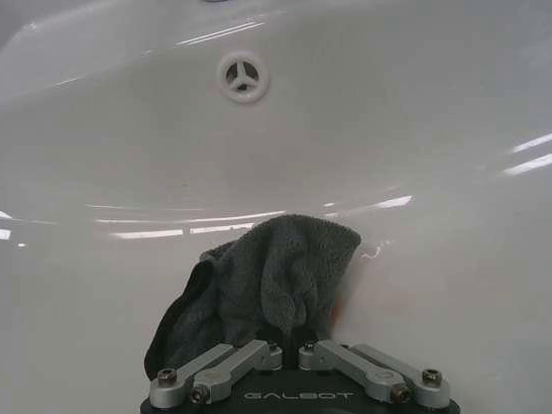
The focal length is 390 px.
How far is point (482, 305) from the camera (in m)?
0.203
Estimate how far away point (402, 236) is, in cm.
22.3
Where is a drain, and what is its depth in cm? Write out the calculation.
Pixel: (242, 73)
Opposite edges: (218, 77), (267, 77)
Apparent span = 267 - 218 = 49 px
Actual span ~ 2.7 cm
Distance = focal length * actual span / apparent span = 390 * 2.7 / 49 = 21.5 cm
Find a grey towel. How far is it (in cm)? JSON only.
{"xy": [276, 277], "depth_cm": 18.7}
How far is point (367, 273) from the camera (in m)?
0.224
